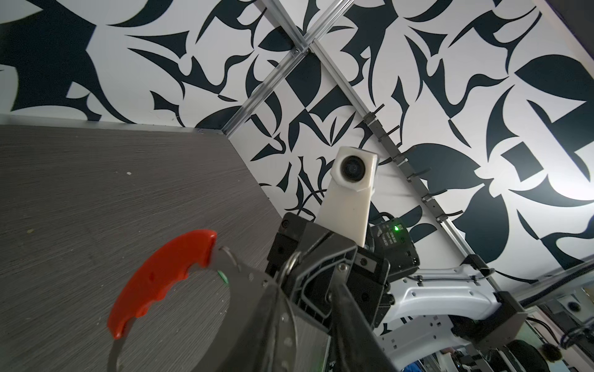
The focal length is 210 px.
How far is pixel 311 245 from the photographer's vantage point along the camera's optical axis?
146mm

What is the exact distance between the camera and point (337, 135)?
0.735 meters

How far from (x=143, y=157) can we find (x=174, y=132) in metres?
0.145

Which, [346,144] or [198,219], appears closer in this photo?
[198,219]

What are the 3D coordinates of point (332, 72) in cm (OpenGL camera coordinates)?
(9.9, 33.0, -69.0)

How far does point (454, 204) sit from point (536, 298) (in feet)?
1.062

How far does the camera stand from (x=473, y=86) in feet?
1.938

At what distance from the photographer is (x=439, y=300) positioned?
30.7 centimetres

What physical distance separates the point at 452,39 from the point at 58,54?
34.34 inches

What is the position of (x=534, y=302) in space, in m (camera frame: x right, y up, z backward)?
(0.670, -0.336, -0.598)

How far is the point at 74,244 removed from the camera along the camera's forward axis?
0.299 metres

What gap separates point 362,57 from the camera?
666mm

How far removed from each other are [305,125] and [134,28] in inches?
19.92

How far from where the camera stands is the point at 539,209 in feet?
1.928

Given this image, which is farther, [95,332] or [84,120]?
[84,120]

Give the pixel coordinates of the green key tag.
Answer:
[222, 276]

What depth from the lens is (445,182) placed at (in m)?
0.649

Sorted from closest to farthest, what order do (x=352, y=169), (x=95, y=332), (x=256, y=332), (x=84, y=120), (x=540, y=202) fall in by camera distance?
(x=256, y=332), (x=352, y=169), (x=95, y=332), (x=84, y=120), (x=540, y=202)
